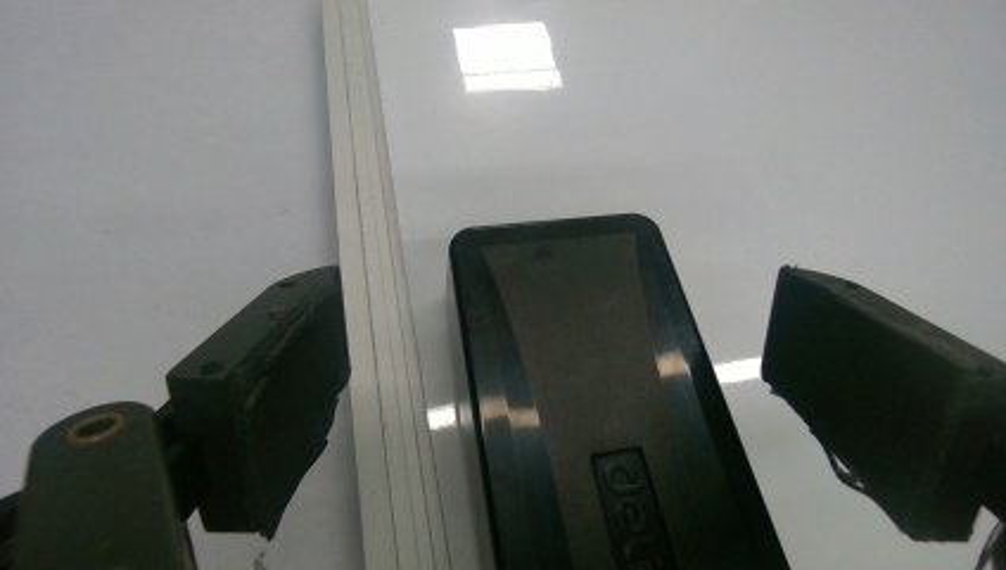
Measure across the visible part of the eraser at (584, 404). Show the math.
Actual size ≈ 4.8 cm
Edge pixels: (473, 421), (717, 385)
Apparent size = √((717 − 473)² + (421 − 385)²) = 247 px
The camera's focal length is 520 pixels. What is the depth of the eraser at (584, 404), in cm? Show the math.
Depth = focal length × actual size ÷ apparent size = 520 × 4.8 ÷ 247 = 10.1 cm
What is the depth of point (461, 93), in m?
0.189
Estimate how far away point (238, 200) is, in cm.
16.1
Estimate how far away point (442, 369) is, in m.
0.134
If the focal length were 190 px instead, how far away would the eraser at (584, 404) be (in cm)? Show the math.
Depth = focal length × actual size ÷ apparent size = 190 × 4.8 ÷ 247 = 3.7 cm
